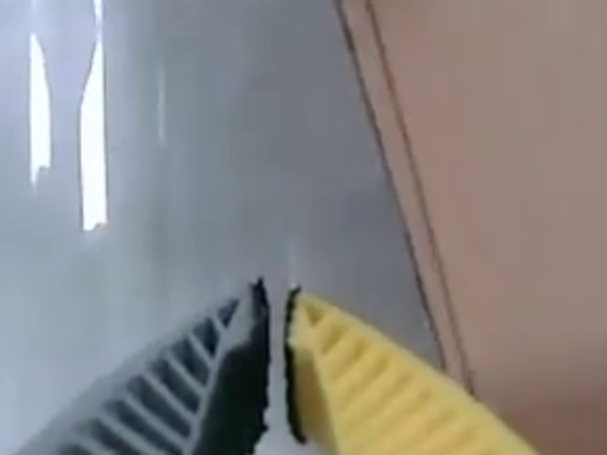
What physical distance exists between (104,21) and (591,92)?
7.7cm

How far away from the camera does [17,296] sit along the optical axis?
153 millimetres

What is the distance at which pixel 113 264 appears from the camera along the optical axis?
0.498ft

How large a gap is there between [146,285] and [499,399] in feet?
0.198

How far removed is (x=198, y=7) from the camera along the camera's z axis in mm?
146

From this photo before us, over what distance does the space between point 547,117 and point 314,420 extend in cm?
6.2

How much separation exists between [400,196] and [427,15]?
29 mm

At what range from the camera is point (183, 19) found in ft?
0.479

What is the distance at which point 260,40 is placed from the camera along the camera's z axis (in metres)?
0.146

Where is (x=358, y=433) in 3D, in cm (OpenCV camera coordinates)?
(0.6, 2.3, 10.8)

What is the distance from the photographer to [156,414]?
0.109 meters

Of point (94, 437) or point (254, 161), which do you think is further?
point (254, 161)

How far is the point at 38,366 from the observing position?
154mm

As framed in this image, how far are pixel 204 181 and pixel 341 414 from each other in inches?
2.06

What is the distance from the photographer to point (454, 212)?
149 millimetres

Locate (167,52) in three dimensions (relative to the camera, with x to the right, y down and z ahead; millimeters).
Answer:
(-21, -27, 147)

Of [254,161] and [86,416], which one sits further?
[254,161]

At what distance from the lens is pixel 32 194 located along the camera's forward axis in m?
0.151

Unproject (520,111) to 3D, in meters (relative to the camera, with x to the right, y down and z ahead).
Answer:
(0.034, -0.018, 0.146)
